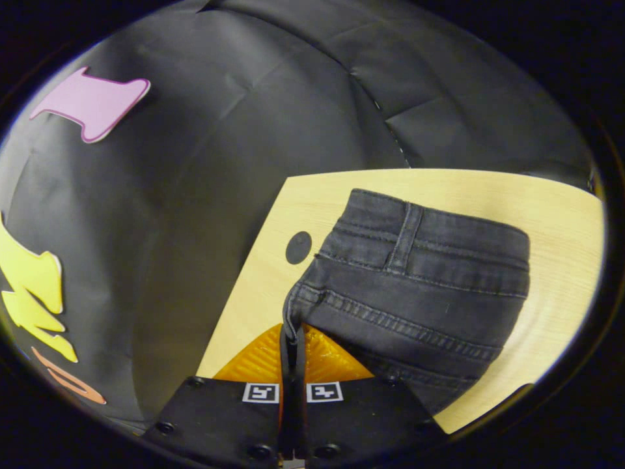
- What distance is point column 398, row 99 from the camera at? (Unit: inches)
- 17.7in
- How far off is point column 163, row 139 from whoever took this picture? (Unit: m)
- 0.250m
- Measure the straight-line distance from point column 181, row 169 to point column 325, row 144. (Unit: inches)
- 11.7in
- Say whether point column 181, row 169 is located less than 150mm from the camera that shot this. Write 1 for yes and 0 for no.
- 0
